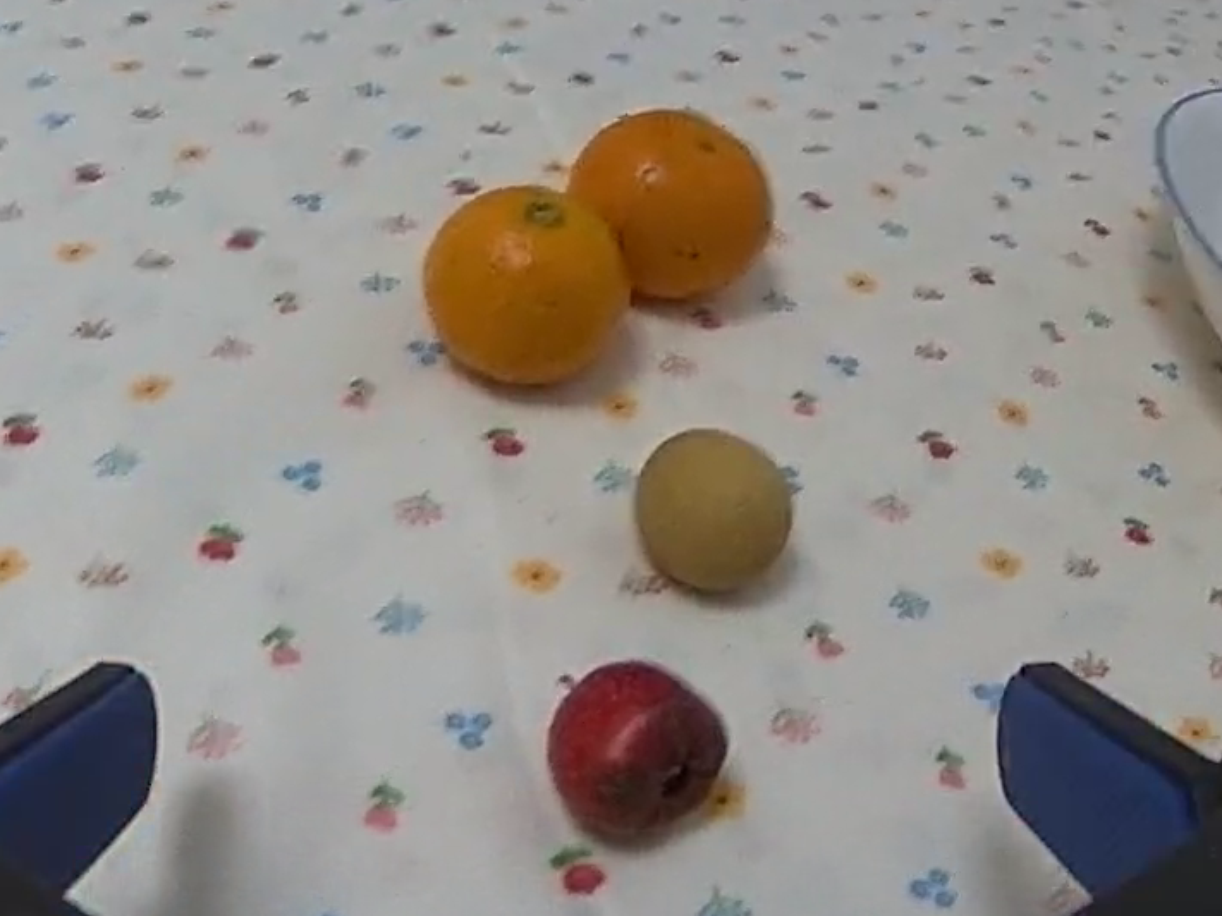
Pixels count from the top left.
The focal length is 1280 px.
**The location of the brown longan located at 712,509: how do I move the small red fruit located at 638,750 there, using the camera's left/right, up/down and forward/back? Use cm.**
right 1.3 / up 2.9 / forward 3.9

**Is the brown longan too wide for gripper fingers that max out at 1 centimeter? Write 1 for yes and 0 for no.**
1

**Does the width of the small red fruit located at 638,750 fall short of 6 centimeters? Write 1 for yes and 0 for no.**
1

